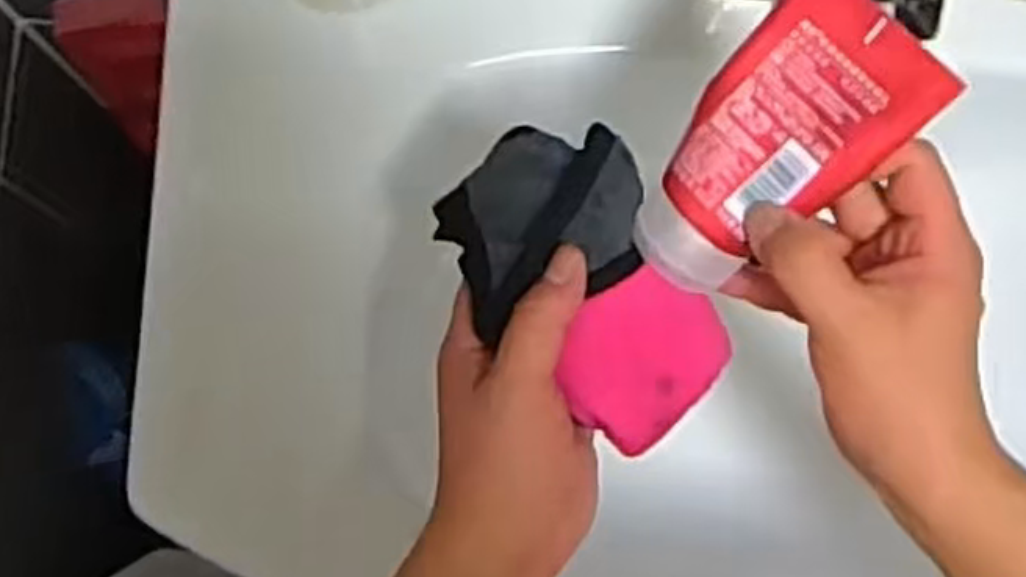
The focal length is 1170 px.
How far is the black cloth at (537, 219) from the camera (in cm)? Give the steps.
Edges: (437, 241), (626, 145)
Real span ≈ 8.9 cm
Apparent span = √((626 - 437)² + (241 - 145)²) = 212 px
Depth = focal length × real span / apparent span = 1170 × 8.9 / 212 = 49.1 cm
